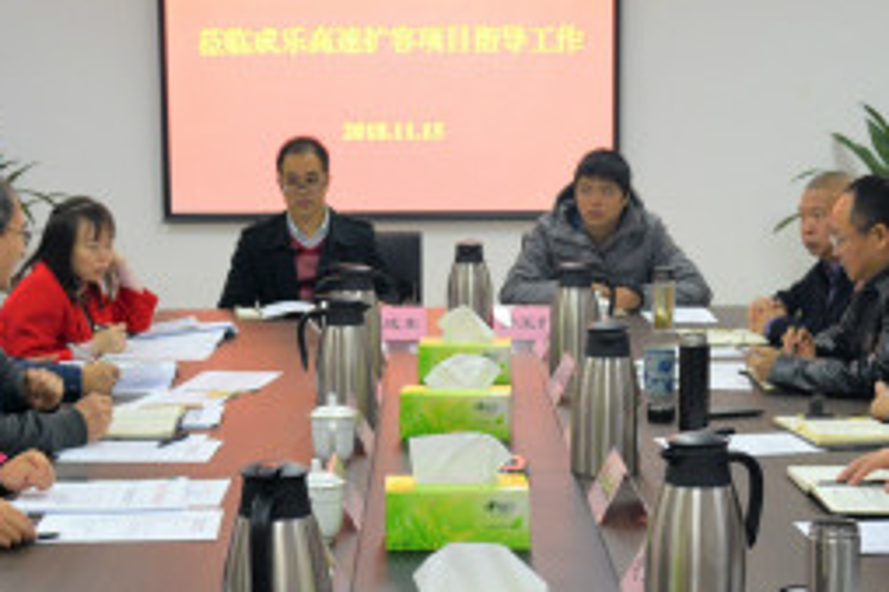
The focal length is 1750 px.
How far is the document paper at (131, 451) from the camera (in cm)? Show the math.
Endpoints: (59, 456), (222, 447)
True size ≈ 33.4 cm
Size in pixels = √((222 − 59)² + (456 − 447)²) = 163 px
Depth = focal length × true size / size in pixels = 1750 × 33.4 / 163 = 358.6 cm
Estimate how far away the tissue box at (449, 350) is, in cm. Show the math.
Endpoints: (416, 356), (510, 354)
True size ≈ 24.0 cm
Size in pixels = √((510 − 416)² + (356 − 354)²) = 94 px
Depth = focal length × true size / size in pixels = 1750 × 24.0 / 94 = 446.8 cm
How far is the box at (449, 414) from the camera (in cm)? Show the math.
Endpoints: (399, 412), (510, 414)
True size ≈ 23.7 cm
Size in pixels = √((510 − 399)² + (414 − 412)²) = 111 px
Depth = focal length × true size / size in pixels = 1750 × 23.7 / 111 = 373.6 cm
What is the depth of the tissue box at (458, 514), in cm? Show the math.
Endpoints: (383, 514), (530, 514)
True size ≈ 24.0 cm
Size in pixels = 530 − 383 = 147 px
Depth = focal length × true size / size in pixels = 1750 × 24.0 / 147 = 285.7 cm
